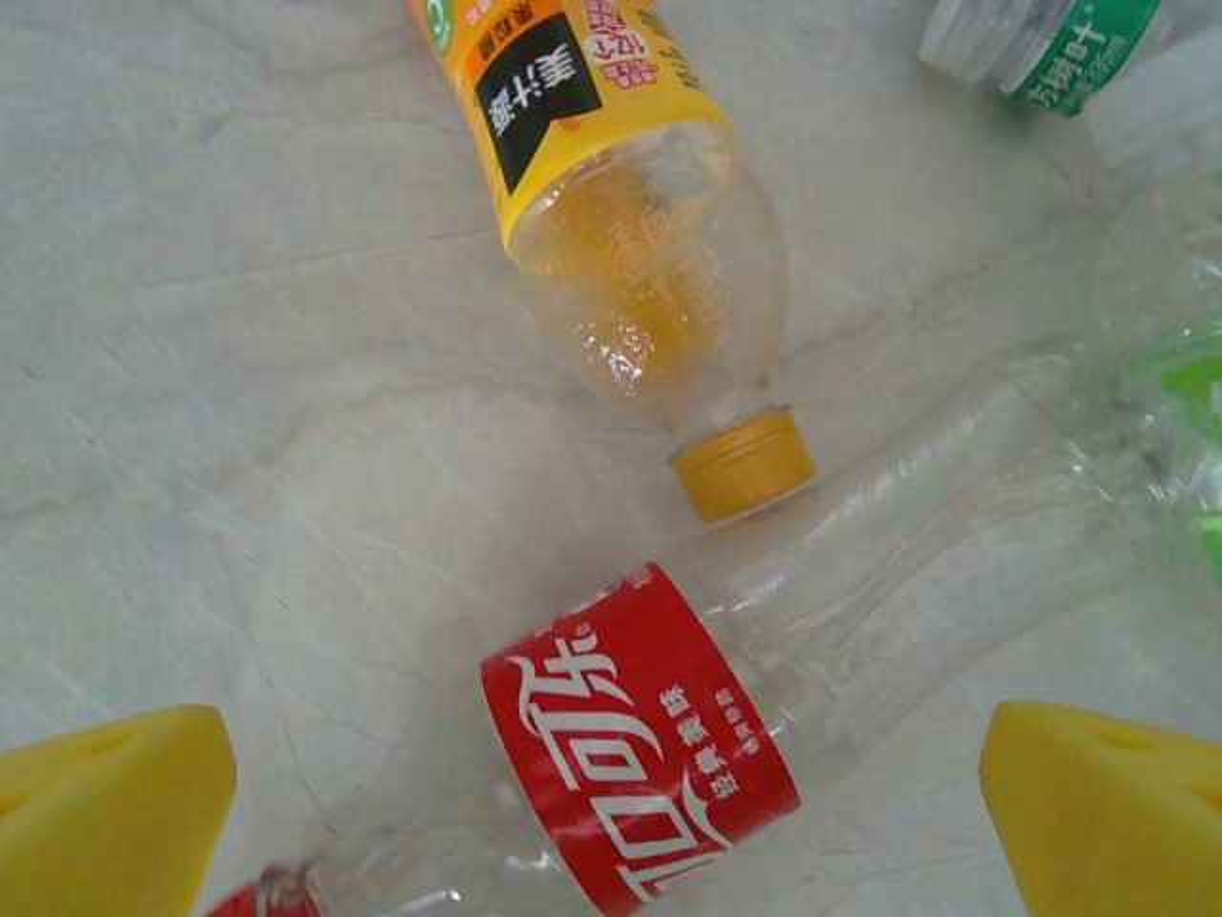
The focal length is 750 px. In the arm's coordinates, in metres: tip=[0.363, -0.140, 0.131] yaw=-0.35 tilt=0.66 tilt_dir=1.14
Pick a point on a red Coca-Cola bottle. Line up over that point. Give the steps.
Red Coca-Cola bottle: pixel (650, 746)
Going straight down, the gripper lands at: (586, 698)
Gap right in the image ~ 0.012 m
Gap up in the image ~ -0.009 m
Image right, in the arm's axes = (cos(yaw), sin(yaw)) = (cos(-0.35), sin(-0.35)) = (0.939, -0.343)
Image up, in the arm's axes = (-sin(yaw), cos(yaw)) = (0.343, 0.939)
Move = gap right * image right + gap up * image up = 0.012 * (0.939, -0.343) + (-0.009) * (0.343, 0.939) = (0.008, -0.013) m
New position = tip + move = (0.363, -0.140) + (0.008, -0.013) = (0.371, -0.153) m
Distance to move = sqrt(0.008**2 + (-0.013)**2) = 0.015 m
Lined up before the move (within 0.02 m)? 0.015 < 0.02, so yes
